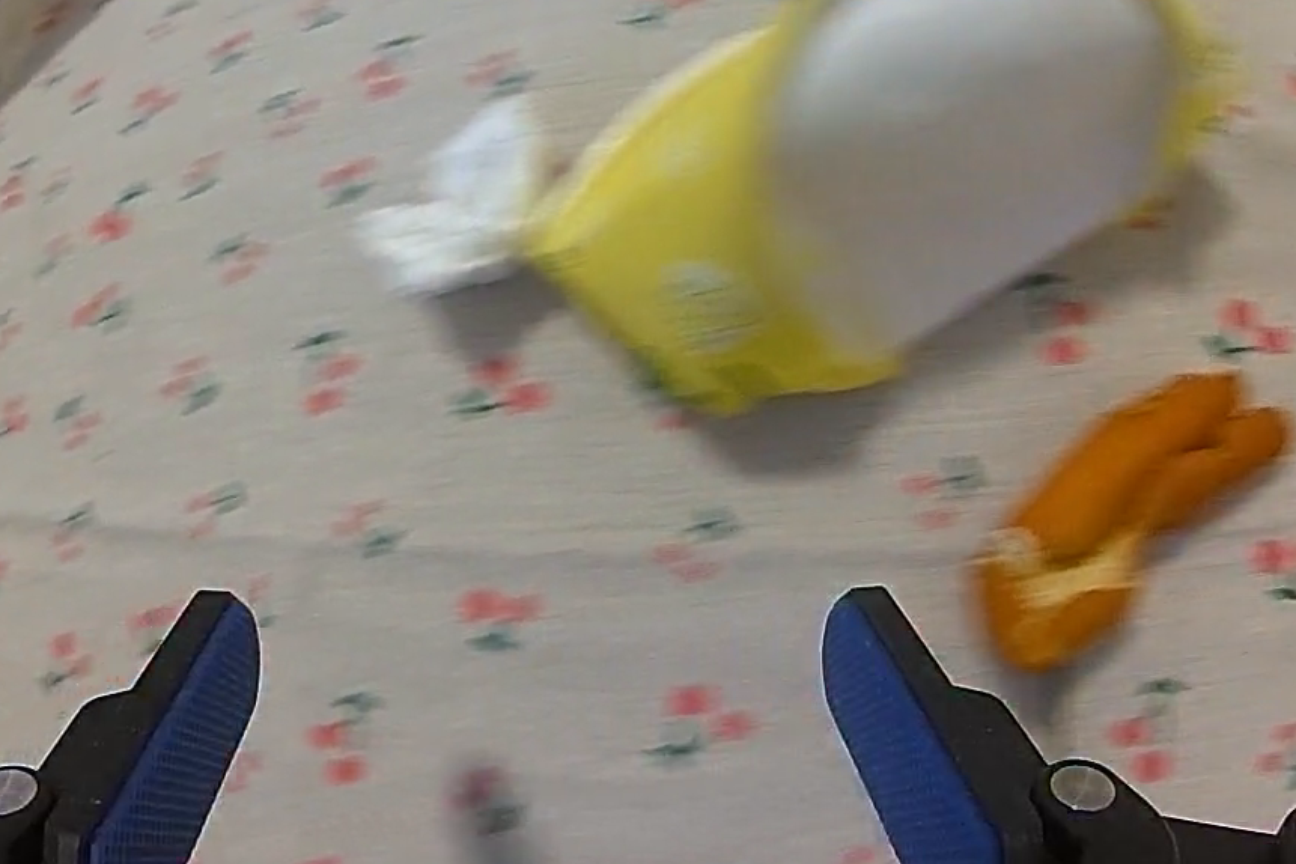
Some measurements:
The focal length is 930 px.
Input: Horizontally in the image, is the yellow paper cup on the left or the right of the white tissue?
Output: right
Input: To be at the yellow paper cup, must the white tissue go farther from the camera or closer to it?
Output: closer
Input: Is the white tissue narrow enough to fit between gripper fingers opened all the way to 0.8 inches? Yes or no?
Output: no
